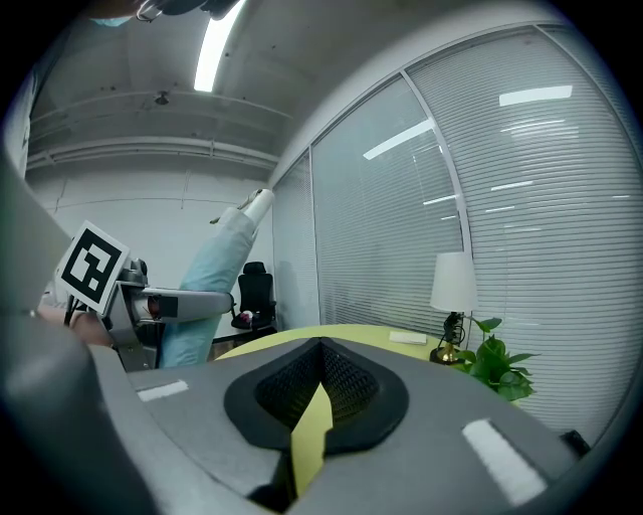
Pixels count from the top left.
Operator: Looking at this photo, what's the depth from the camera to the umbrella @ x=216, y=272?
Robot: 166 millimeters, roughly.
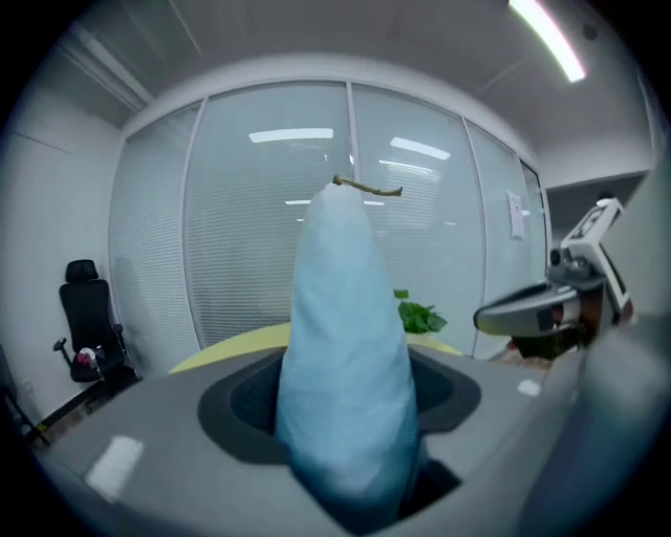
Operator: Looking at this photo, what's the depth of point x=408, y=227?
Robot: 918 millimeters, roughly.
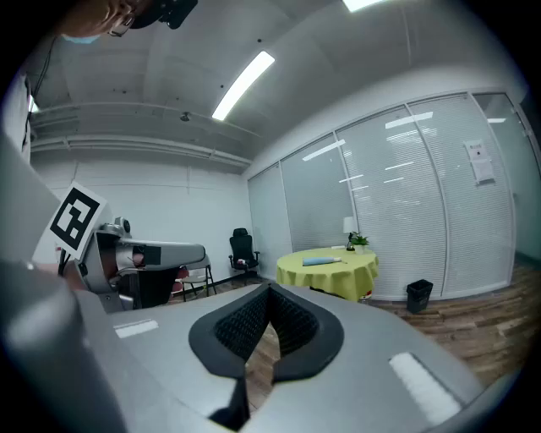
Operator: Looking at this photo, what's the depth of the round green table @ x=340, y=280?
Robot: 772 millimeters, roughly.
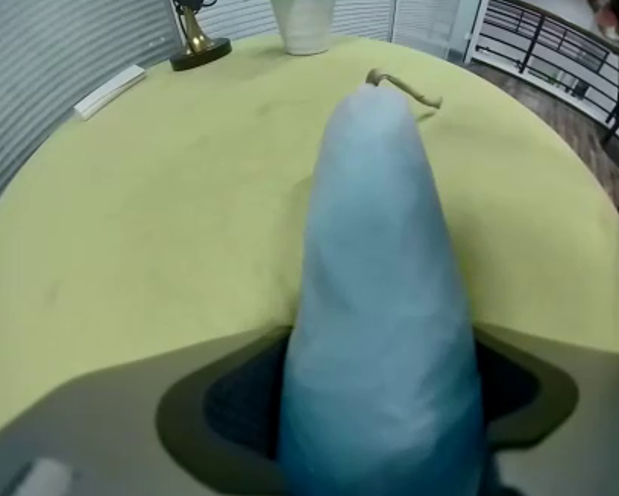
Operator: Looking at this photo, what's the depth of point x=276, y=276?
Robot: 132 millimeters, roughly.
